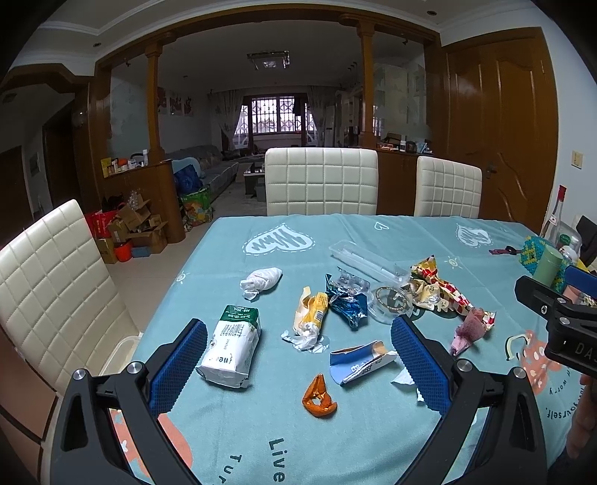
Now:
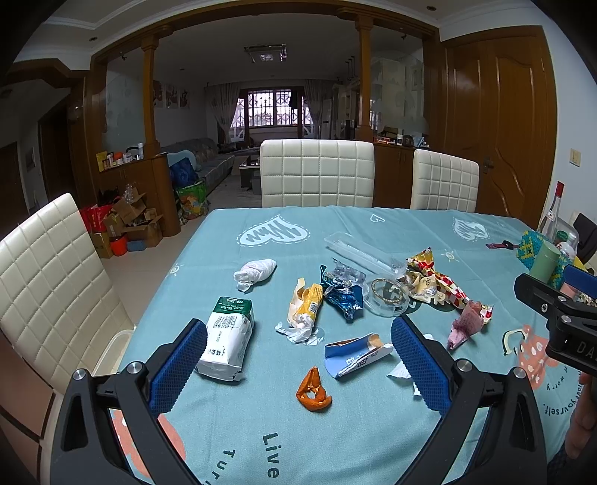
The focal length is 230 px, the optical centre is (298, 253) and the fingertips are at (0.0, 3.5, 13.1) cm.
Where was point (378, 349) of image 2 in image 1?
[383, 356]
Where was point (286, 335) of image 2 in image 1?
[292, 343]
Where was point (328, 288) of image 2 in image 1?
[334, 297]
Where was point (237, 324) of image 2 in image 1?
[244, 332]
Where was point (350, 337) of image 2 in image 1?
[355, 345]
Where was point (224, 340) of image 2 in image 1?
[231, 348]
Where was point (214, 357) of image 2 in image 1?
[222, 365]
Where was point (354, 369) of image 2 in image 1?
[359, 376]
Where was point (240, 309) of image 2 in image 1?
[247, 317]
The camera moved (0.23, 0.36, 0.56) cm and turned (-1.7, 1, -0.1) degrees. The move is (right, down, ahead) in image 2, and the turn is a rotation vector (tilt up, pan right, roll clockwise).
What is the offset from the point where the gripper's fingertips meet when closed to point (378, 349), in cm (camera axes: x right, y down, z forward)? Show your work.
Match in image 1: (383, 356)
Lens distortion: too large to triangulate
Depth by eye ≈ 24.3 cm
Right of the camera ≈ 9.5 cm
Down from the camera ≈ 11.4 cm
Offset = (right, down, depth) - fingertips = (9.5, 11.4, 24.3) - (0.0, 3.5, 13.1) = (9.5, 7.9, 11.2) cm
Between the fingers? no
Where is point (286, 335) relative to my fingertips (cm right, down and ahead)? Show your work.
Match in image 1: (292, 343)
Lens distortion: small
Corrected for the turn = (292, 343) rotated by (1.7, -1, 0.1) degrees = (288, 335)
Shift in x = 288 - 286 = 2 px, too small to triangulate
Depth by eye ≈ 29.1 cm
Right of the camera ≈ -1.6 cm
Down from the camera ≈ 10.9 cm
Offset = (right, down, depth) - fingertips = (-1.6, 10.9, 29.1) - (0.0, 3.5, 13.1) = (-1.6, 7.4, 16.0) cm
Between the fingers? no
